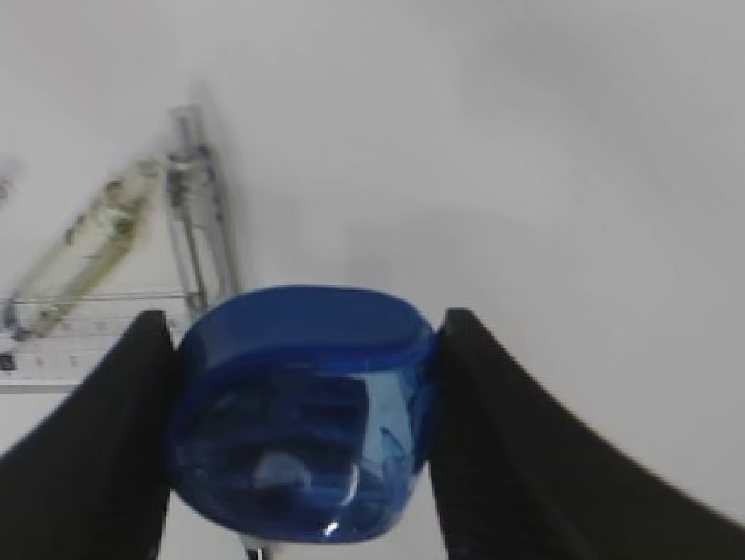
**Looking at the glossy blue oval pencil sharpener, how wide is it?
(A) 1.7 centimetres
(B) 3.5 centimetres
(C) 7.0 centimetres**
B

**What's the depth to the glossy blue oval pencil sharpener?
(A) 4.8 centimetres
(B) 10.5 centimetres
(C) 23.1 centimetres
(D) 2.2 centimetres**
B

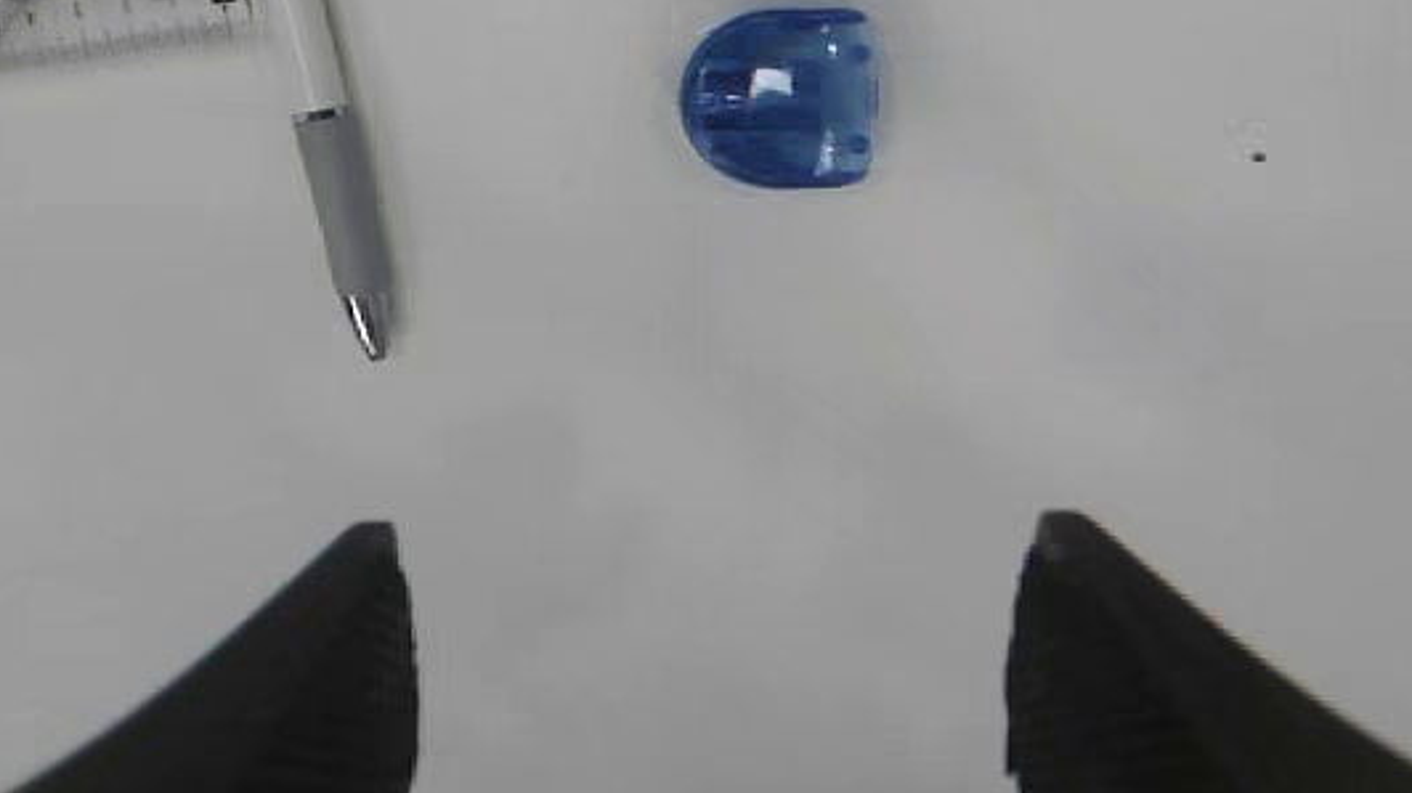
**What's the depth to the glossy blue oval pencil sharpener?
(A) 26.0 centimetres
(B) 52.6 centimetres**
A

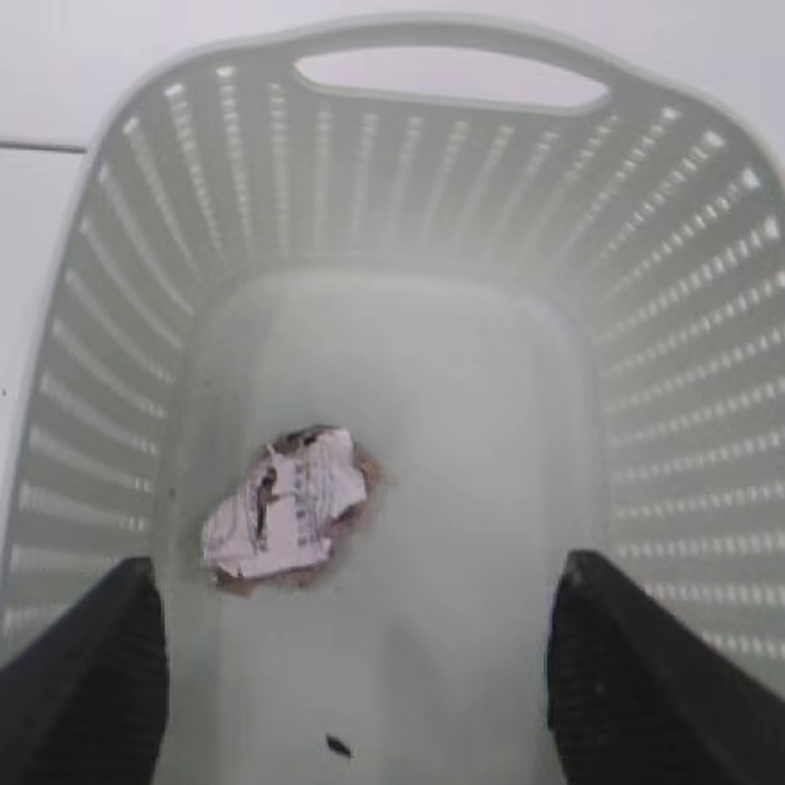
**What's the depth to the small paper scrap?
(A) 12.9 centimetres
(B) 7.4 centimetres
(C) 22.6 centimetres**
C

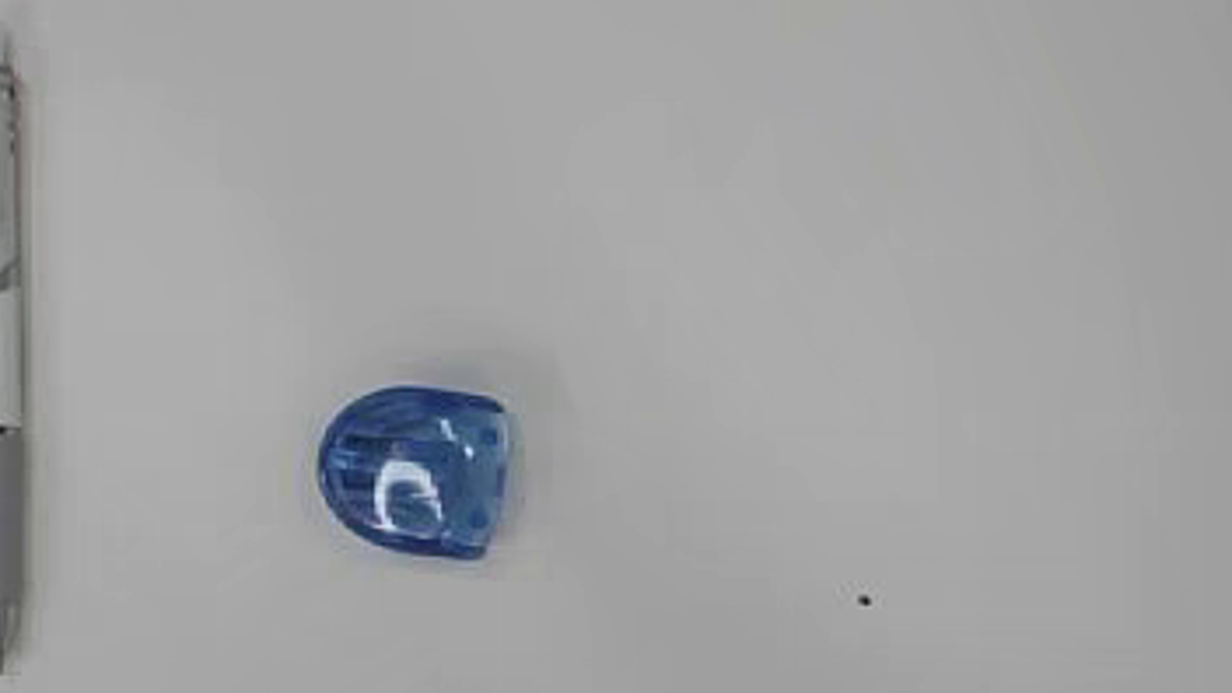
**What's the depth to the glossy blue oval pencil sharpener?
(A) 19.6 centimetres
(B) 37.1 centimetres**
B

